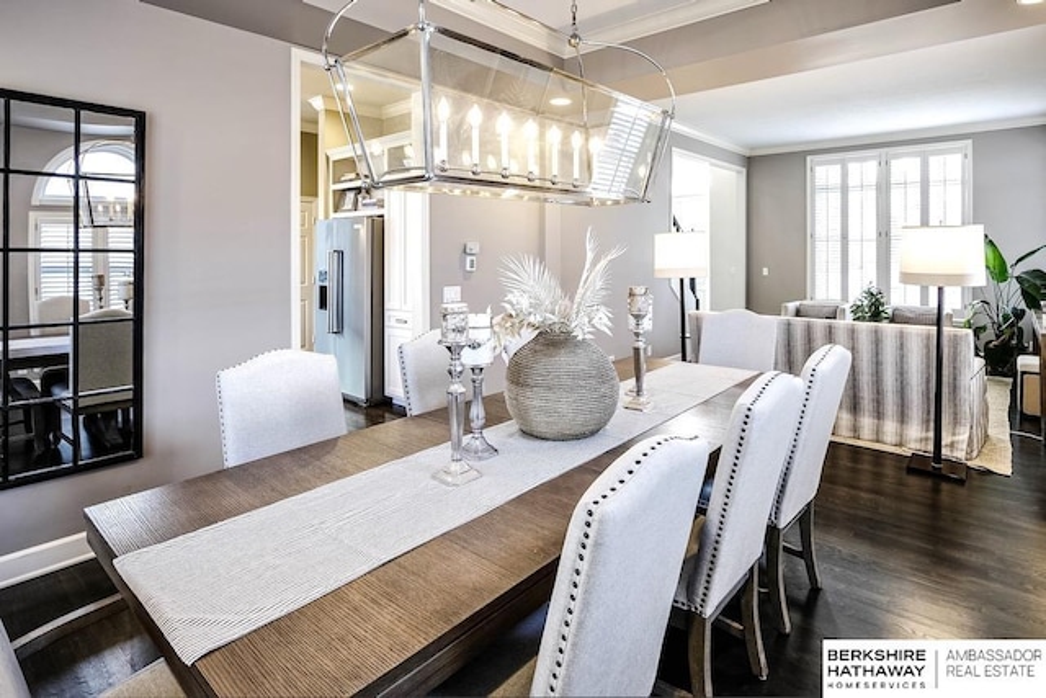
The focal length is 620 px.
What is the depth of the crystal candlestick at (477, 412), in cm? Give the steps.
Edges: (478, 345), (480, 460)
True span ≈ 32.9 cm
Apparent span = sqrt((480 - 478)^2 + (460 - 345)^2) = 115 px
Distance from the camera = focal length * true span / apparent span = 620 * 32.9 / 115 = 177.4 cm
